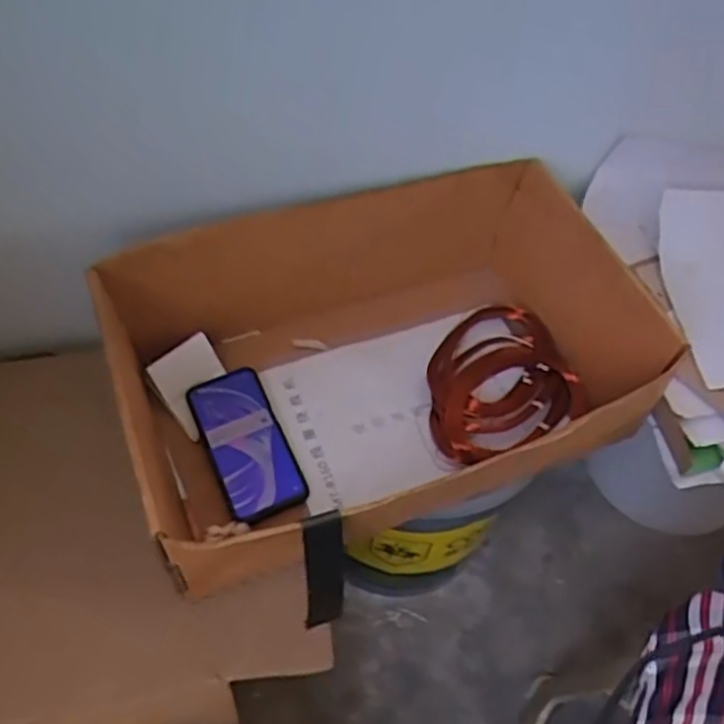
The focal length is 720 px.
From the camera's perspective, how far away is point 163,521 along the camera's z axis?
1.778 feet

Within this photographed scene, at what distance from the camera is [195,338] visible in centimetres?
77.6

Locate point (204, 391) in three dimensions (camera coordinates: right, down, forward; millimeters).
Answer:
(-168, 31, 769)

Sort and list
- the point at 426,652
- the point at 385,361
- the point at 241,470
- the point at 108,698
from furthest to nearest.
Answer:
the point at 426,652, the point at 385,361, the point at 241,470, the point at 108,698

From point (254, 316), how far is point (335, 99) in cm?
25.7

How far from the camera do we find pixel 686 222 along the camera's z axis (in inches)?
35.29

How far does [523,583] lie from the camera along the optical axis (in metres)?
1.091

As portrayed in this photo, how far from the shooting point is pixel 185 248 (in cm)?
72.5

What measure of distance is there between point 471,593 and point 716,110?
719 millimetres

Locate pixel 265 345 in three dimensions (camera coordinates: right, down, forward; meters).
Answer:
(-0.110, -0.019, 0.822)

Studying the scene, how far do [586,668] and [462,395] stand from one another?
1.653 ft

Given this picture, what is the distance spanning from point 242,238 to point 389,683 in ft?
2.081

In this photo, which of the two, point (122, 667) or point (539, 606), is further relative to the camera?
point (539, 606)

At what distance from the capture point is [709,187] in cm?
89.6

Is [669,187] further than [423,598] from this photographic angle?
No

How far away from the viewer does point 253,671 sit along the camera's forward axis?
65.4 centimetres

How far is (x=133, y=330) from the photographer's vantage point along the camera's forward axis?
75.0 centimetres

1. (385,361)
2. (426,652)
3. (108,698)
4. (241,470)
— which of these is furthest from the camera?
(426,652)

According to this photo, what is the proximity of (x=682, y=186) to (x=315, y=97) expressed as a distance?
486 mm

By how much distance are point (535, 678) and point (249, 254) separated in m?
0.703

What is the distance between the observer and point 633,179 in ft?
2.934

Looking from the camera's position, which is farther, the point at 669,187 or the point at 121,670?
the point at 669,187

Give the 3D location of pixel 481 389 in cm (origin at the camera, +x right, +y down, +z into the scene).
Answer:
(13.2, 3.0, 79.3)
